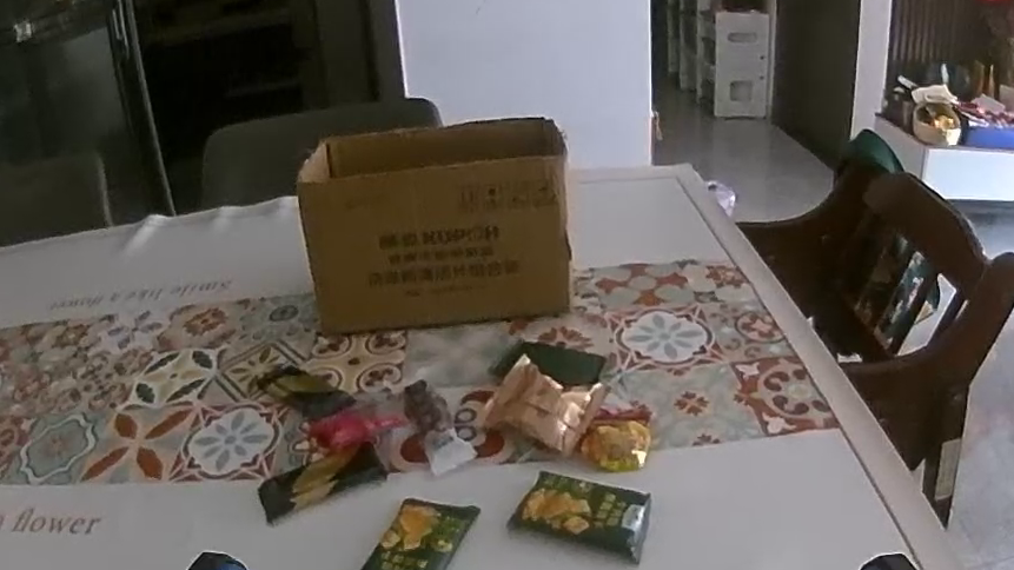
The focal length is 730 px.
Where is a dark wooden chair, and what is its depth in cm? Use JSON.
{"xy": [896, 287], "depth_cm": 79.3}
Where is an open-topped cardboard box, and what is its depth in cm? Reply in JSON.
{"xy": [433, 229], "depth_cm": 60.1}
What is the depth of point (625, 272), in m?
0.731
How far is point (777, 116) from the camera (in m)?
3.656
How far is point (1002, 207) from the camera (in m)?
2.338
